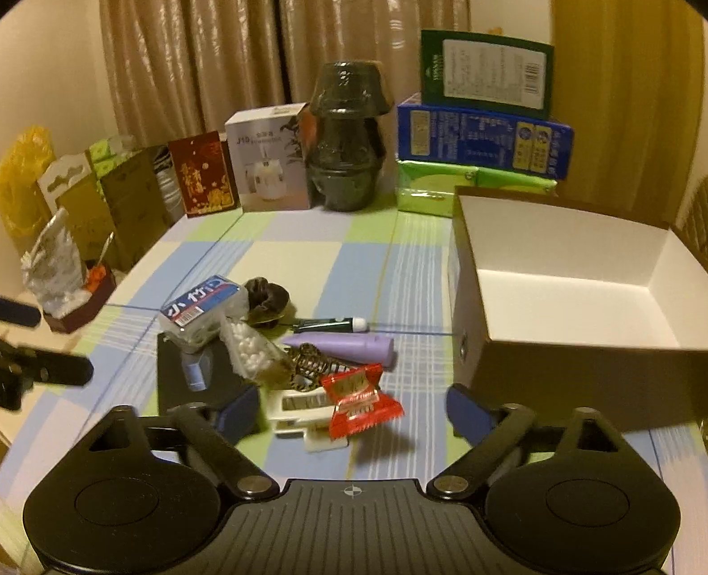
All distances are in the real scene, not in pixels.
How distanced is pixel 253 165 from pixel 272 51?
104.4cm

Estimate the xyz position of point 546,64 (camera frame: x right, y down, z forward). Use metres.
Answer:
(0.278, -0.330, 0.347)

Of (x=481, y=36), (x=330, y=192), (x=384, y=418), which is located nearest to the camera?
(x=384, y=418)

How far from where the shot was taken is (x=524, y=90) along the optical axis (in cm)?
38.6

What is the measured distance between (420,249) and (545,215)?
18.6 centimetres

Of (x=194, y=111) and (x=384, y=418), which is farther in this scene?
(x=194, y=111)

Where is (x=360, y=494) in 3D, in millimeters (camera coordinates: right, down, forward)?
(1, 38, 54)

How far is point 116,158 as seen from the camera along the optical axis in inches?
42.09

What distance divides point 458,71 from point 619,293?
0.395 m

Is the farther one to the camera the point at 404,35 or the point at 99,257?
the point at 404,35

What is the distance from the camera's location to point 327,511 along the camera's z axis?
0.049m

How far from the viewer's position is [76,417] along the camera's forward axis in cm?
26.2

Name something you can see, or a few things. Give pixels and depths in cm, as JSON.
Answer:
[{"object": "open brown box", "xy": [572, 284], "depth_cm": 39.3}, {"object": "red snack packet", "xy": [359, 398], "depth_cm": 22.3}, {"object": "white clip", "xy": [297, 409], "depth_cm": 26.6}]

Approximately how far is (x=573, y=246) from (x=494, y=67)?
0.278 m

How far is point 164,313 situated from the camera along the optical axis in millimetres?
286

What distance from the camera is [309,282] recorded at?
43.0cm

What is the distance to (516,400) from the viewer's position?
0.208m

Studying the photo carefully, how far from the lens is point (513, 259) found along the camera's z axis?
40.5 cm
